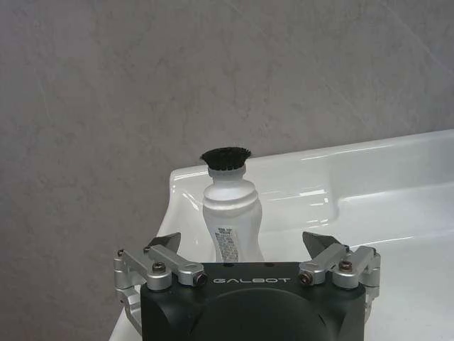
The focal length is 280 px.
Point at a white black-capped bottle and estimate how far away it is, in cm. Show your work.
Position in the image: (230, 213)
Endpoints: (202, 205), (260, 203)
Span in pixels = sqrt((260 - 202)^2 + (205 - 203)^2) = 58 px
True span ≈ 4.1 cm
Distance from the camera = focal length * true span / span in pixels = 280 * 4.1 / 58 = 19.8 cm
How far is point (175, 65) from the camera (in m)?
0.355
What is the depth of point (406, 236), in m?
0.310
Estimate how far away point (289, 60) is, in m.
0.348
